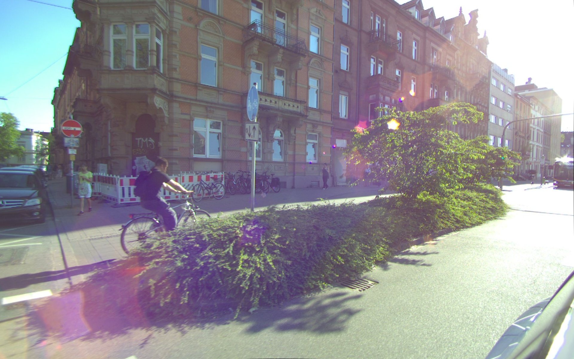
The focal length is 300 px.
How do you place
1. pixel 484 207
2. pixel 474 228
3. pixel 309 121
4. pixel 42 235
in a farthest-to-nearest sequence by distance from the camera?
pixel 309 121 > pixel 484 207 > pixel 474 228 > pixel 42 235

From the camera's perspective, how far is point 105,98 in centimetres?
1335

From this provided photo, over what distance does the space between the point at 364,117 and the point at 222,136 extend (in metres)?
12.8

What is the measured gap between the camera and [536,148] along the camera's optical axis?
64.6 meters

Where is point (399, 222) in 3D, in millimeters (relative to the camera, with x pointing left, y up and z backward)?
(-2613, -996, -6656)

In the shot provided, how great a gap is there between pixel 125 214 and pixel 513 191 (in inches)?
972

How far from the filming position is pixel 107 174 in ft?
37.8

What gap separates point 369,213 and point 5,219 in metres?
8.82

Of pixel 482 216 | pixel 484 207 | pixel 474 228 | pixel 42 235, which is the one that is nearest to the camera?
pixel 42 235

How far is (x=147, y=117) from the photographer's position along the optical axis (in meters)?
14.7

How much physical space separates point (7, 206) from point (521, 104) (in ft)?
233

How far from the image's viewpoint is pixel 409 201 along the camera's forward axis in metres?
8.06

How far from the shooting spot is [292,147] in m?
19.6

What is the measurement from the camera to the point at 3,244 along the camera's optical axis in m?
5.75

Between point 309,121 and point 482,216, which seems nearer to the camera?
point 482,216

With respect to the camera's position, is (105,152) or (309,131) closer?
(105,152)

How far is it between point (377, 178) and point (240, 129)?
988 centimetres

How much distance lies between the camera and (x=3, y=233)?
6.81m

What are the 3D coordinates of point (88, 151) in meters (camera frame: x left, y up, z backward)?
(15.34, 1.85, -23.37)

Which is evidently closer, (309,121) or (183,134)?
(183,134)

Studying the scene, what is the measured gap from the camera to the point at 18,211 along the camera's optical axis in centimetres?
763

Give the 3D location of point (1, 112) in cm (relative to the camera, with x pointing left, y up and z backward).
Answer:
(6983, 1513, -7369)

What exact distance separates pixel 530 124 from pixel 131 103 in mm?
73330
